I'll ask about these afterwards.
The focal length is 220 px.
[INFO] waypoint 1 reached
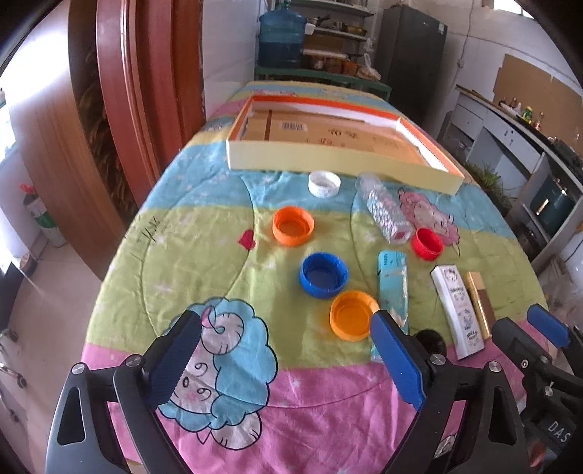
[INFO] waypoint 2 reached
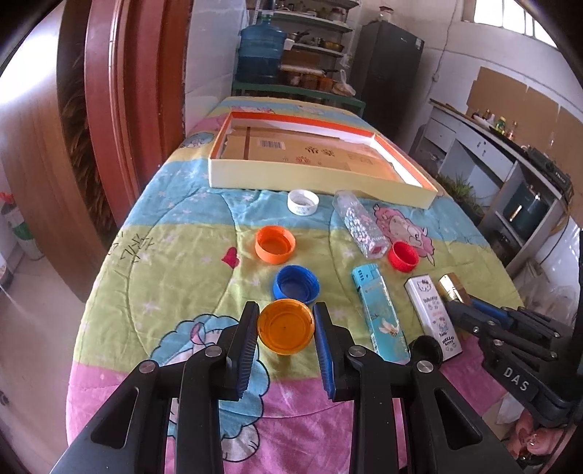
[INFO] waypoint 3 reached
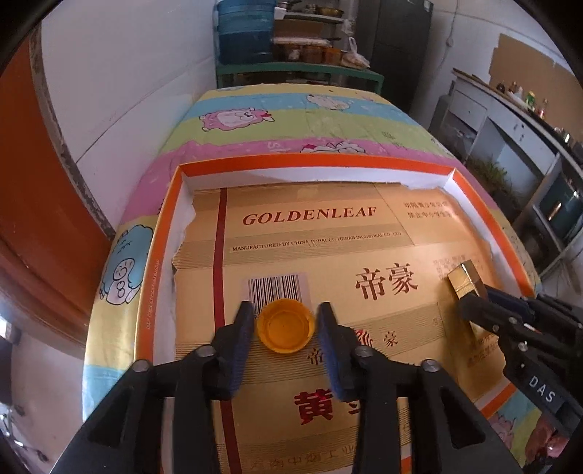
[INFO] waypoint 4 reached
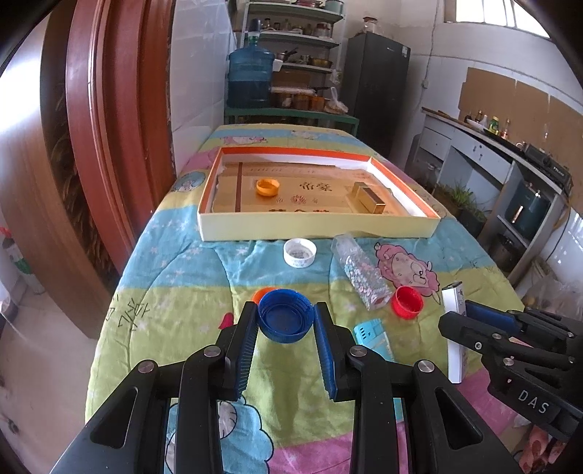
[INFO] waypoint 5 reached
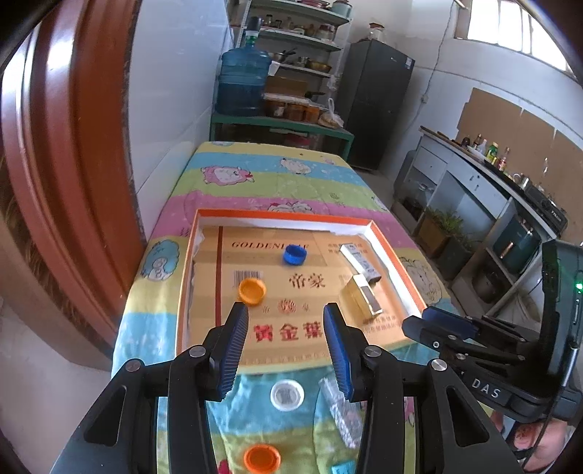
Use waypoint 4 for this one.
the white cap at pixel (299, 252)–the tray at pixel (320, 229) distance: 3.5 cm
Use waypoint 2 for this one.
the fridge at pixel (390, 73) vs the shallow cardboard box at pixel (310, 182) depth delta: 135.7 cm
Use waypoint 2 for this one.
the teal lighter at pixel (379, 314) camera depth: 14.1 cm
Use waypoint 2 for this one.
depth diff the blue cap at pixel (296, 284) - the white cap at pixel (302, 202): -7.0 cm
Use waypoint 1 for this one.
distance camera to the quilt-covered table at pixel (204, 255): 15.2 cm
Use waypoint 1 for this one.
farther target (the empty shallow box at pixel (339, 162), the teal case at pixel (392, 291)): the empty shallow box
